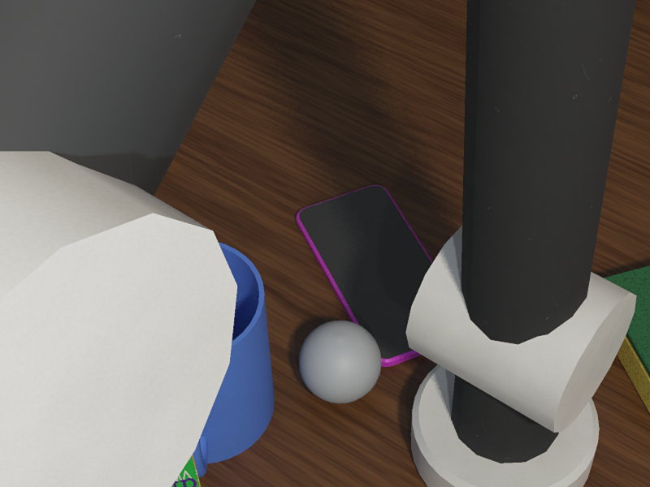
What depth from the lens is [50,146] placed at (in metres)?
0.20

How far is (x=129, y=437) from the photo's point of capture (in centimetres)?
22.3

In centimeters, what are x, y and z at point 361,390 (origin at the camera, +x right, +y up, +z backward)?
(2.4, -9.4, -80.8)

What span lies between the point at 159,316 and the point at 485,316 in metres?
0.46

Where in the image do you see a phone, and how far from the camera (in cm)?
(369, 263), 90.1 cm

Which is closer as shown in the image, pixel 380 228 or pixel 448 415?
pixel 448 415

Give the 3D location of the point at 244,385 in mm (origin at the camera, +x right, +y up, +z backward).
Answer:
(-48, -85, -764)

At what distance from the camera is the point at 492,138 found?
1.800 feet

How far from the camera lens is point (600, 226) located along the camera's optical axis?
929 millimetres

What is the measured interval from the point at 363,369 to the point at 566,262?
22.1 centimetres

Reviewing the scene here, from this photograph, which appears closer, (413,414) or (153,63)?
(153,63)

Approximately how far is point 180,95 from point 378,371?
605mm

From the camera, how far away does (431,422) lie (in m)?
0.78

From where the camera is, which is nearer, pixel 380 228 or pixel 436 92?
pixel 380 228

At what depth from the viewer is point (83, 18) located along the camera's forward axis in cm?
20.4

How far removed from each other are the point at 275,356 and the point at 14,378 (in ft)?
2.22

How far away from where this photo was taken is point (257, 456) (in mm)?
810

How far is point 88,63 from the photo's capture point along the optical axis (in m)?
0.20
